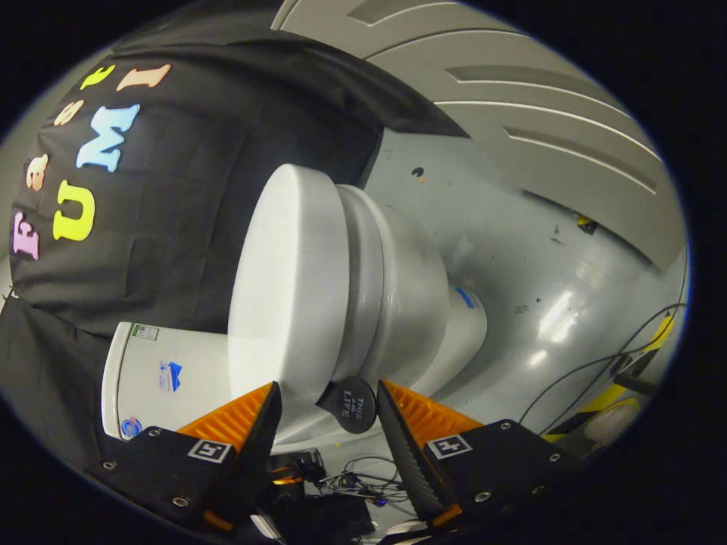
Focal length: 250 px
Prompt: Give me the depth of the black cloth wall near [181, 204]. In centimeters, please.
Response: Approx. 78.5 cm.

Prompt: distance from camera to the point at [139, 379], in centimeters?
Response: Approx. 28.0 cm.

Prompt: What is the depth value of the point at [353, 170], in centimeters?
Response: Approx. 108.6 cm.

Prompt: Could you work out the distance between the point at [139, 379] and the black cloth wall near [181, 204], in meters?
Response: Approx. 0.824 m.

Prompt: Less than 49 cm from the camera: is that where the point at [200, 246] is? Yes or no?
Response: No.

